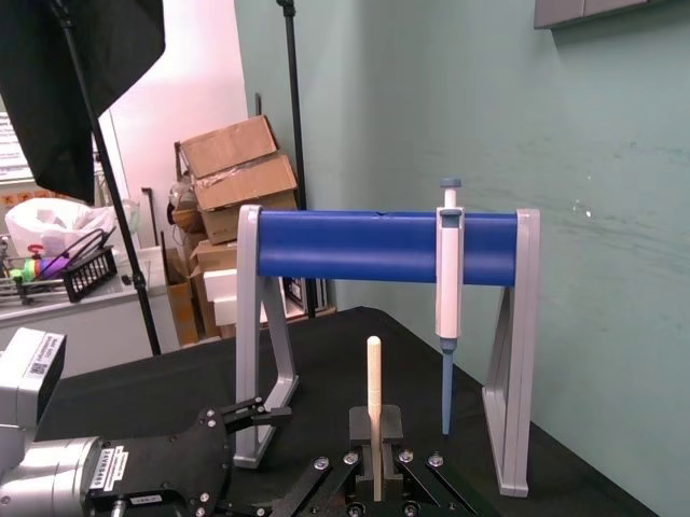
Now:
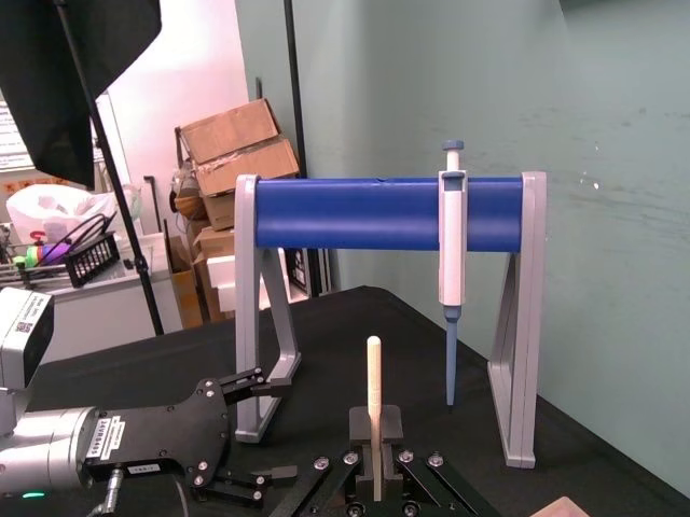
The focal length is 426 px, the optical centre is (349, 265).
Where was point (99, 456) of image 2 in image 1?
[103, 487]
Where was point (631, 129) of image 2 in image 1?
[621, 161]
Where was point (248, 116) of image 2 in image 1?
[247, 133]
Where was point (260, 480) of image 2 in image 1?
[260, 512]
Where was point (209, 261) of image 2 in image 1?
[206, 275]
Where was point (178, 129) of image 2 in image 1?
[177, 144]
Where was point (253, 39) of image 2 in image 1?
[254, 56]
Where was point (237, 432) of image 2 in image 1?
[236, 458]
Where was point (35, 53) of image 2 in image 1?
[40, 73]
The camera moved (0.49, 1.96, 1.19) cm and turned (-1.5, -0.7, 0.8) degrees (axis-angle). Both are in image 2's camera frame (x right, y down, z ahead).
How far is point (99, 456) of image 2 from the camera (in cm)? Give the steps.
Same point in image 1: (103, 487)
Lens distortion: small
With the camera's turn undone = (103, 487) rotated by (1.5, 0.7, -0.8) degrees = (116, 475)
Shift in y = 475 − 456 = 19 px
Pixels from centre = 475 − 265 = 210 px
Depth = (focal length × move down − pixels from centre × move ahead) ÷ shift = (426 × 1.96 − 210 × 1.19) ÷ 19 = (834.96 − 249.9) ÷ 19 = 585.06 ÷ 19 = 30.8 cm
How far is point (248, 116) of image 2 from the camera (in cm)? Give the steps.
Same point in image 1: (247, 133)
Lens distortion: small
With the camera's turn undone = (247, 133) rotated by (1.5, 0.7, -0.8) degrees = (250, 122)
Shift in y = 122 − 116 = 6 px, too small to triangulate
Depth by eye ≈ 168.2 cm
